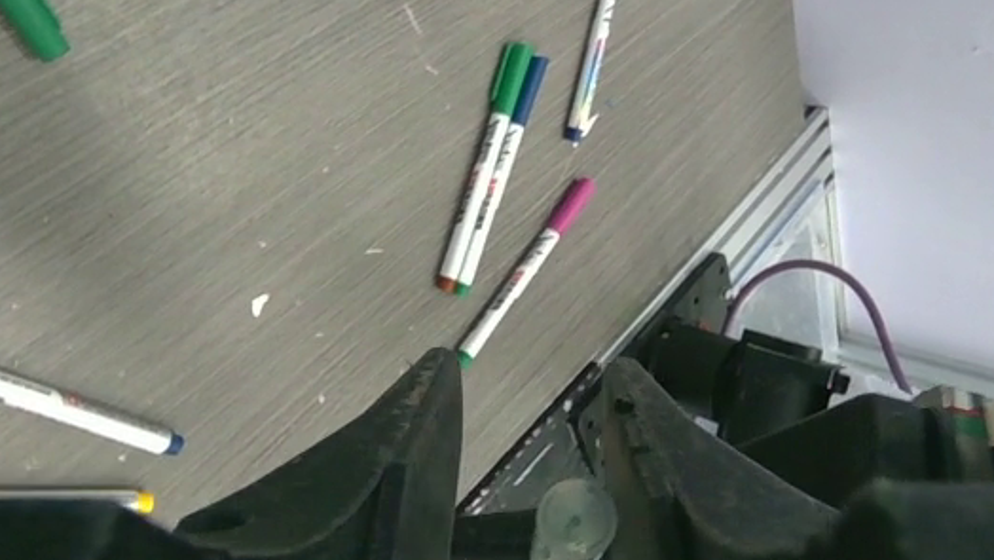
Q: which way to nudge the arm for the magenta-capped pen at column 583, row 188, left or right
Return JSON.
A: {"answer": "right"}
Q: What is the depth gap between the gripper fingertips and the blue cap at column 537, row 63, along the approach direction only, in cm? Return JSON.
A: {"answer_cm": 29.3}
Q: how far left or right do the fingers have to go to be in line with the blue cap at column 537, row 63
(in cm) Return JSON. Positive means right.
A: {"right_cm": 0.1}
Q: Tell me the along-axis distance from the gripper's tips to the magenta-capped pen at column 583, row 188. (in cm) Return JSON.
A: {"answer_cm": 27.9}
